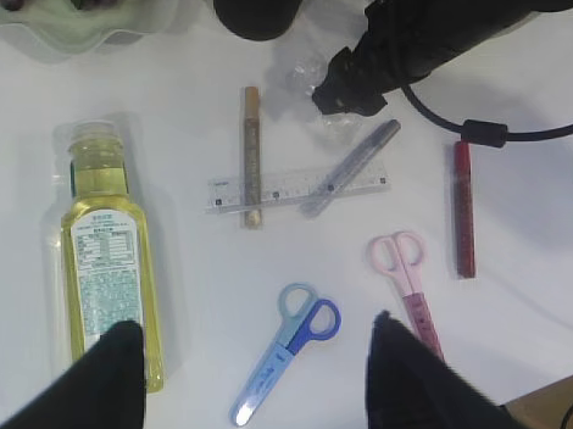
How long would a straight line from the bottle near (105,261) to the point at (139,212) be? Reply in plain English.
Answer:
Looks like 1.8 in.
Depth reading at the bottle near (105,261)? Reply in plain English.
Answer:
Close to 15.8 in.
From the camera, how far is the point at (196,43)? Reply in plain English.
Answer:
21.2 in or so.
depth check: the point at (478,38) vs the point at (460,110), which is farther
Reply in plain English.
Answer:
The point at (460,110) sits farther back.
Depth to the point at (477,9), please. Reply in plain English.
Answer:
14.1 in.
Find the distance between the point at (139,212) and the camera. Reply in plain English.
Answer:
It's about 16.9 in away.
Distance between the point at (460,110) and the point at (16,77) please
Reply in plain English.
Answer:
The distance is about 16.0 in.
